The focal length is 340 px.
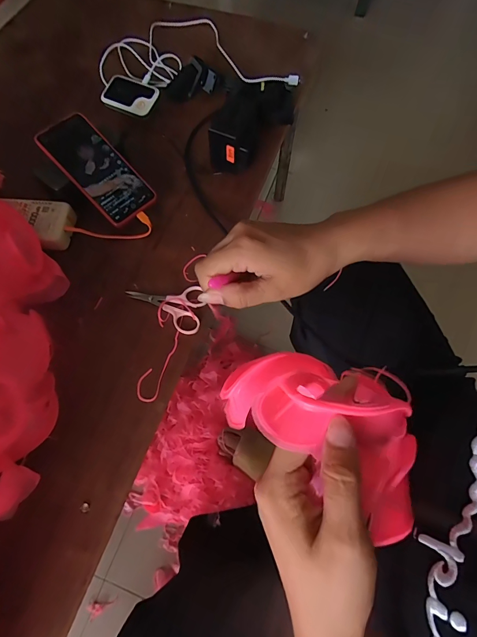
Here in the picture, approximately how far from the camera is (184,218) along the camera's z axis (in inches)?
19.63

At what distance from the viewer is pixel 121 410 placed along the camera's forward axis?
1.314 ft

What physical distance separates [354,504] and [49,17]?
0.919m

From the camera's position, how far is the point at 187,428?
0.771 metres

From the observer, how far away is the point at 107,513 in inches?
14.44

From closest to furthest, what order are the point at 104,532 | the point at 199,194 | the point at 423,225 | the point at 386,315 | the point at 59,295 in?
the point at 423,225 → the point at 104,532 → the point at 59,295 → the point at 199,194 → the point at 386,315

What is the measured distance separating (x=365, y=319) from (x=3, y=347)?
507mm

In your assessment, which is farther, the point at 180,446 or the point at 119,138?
the point at 180,446

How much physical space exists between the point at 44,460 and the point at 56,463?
0.57 inches

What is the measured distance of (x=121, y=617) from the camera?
70.6 cm

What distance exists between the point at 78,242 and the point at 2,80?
16.26 inches

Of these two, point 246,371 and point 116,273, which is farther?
point 116,273

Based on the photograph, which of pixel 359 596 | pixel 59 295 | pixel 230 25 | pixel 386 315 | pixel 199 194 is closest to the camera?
pixel 359 596

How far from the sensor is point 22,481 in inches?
13.44

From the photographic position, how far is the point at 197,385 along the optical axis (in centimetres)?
82.0

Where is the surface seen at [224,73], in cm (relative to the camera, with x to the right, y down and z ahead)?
(-2.4, -43.0, 59.7)

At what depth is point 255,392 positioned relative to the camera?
270 mm

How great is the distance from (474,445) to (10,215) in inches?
20.48

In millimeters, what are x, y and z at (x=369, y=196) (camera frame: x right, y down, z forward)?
(438, -407, 1141)

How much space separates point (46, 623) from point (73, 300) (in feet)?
1.125

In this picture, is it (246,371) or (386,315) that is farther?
(386,315)

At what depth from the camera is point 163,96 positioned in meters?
0.577

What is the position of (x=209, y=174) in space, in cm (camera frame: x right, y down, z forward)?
(-4.4, -22.3, 52.8)
